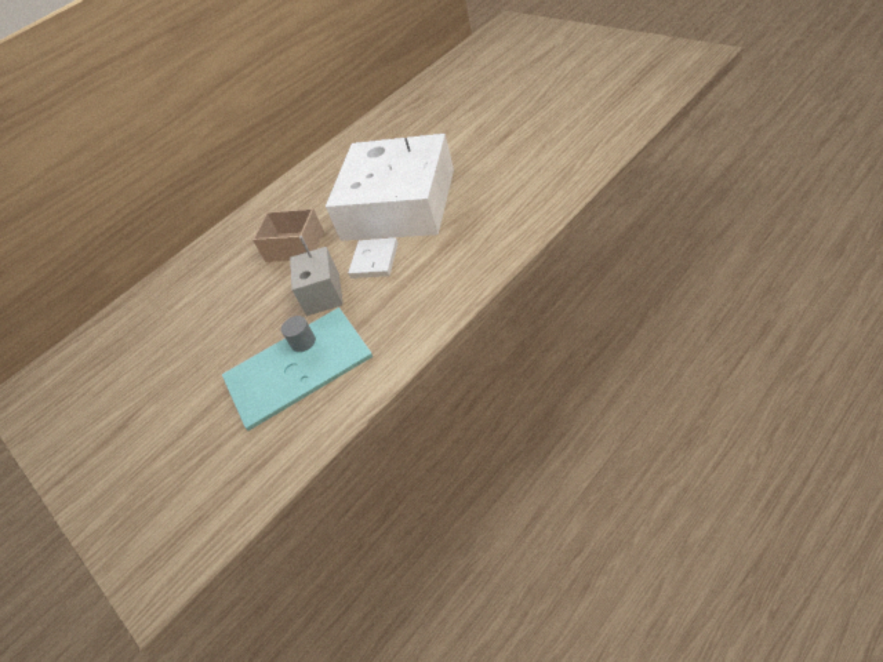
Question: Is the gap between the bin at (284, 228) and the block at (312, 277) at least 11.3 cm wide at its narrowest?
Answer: No.

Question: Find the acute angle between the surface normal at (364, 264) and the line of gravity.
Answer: 1°.

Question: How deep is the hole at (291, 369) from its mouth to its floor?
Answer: 0.4 cm.

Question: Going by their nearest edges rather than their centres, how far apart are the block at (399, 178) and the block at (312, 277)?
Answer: 8.2 cm.

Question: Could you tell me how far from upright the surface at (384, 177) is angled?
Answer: 90°.

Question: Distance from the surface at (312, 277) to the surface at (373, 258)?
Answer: 11.9 cm.

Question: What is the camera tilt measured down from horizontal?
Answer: 47°.

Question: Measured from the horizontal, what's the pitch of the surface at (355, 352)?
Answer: 1°.

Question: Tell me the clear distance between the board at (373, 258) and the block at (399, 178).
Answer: 1.5 cm.

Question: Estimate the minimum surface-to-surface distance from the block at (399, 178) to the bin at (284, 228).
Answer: 4.1 cm.

